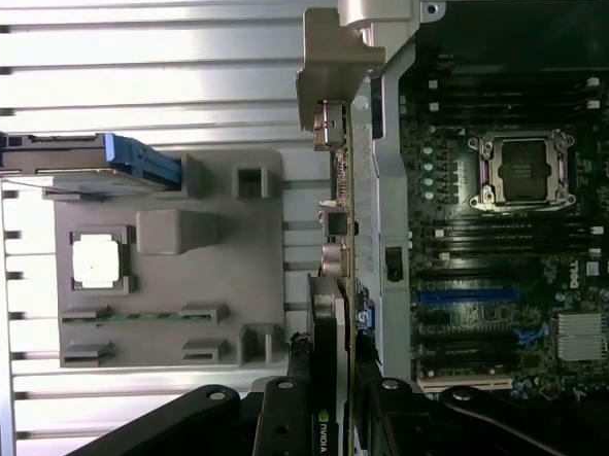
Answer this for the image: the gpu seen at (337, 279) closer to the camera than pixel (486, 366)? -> Yes.
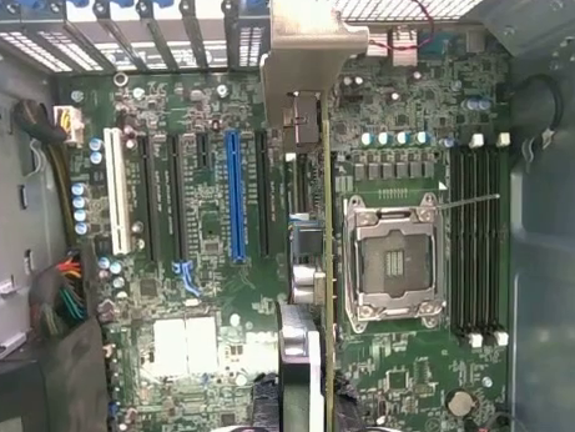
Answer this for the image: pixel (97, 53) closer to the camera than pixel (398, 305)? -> Yes.
